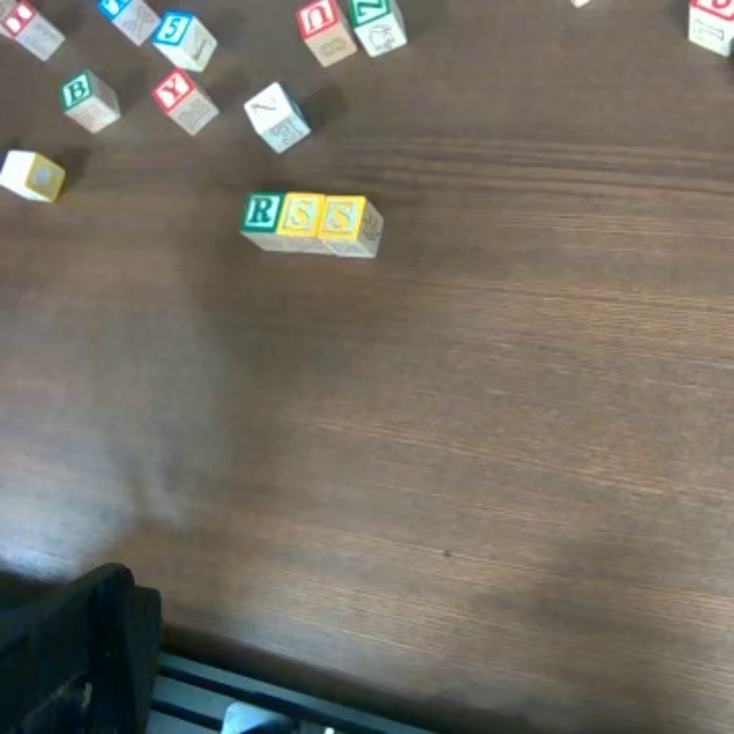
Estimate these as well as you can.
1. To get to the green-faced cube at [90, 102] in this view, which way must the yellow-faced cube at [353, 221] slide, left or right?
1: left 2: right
1
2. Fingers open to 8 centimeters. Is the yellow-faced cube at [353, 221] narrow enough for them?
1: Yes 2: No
1
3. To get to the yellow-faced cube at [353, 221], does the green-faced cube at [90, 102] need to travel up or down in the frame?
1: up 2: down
2
